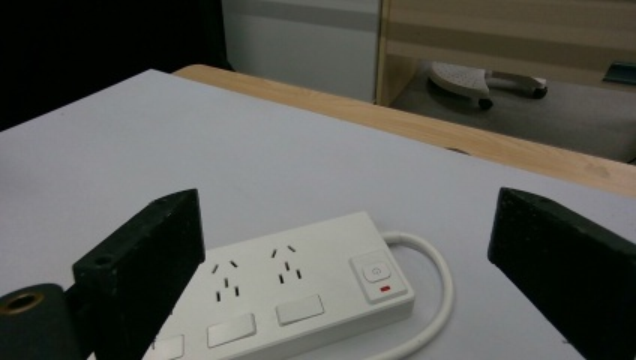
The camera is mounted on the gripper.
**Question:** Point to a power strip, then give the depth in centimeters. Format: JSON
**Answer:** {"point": [300, 293], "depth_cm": 21.8}

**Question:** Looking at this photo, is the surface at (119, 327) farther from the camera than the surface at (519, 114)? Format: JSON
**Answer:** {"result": false}

